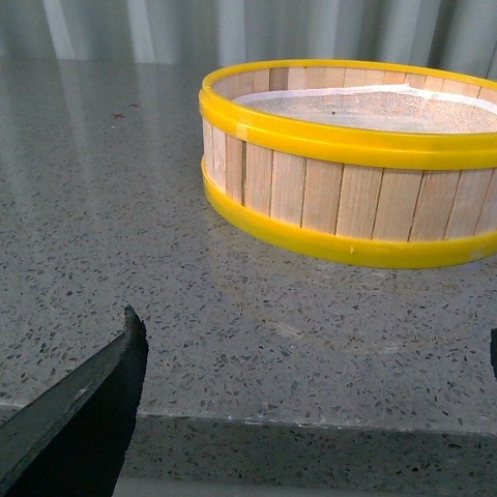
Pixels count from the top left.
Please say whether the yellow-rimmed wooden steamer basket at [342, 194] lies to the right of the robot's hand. yes
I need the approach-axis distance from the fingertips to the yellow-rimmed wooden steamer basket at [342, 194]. 106 mm
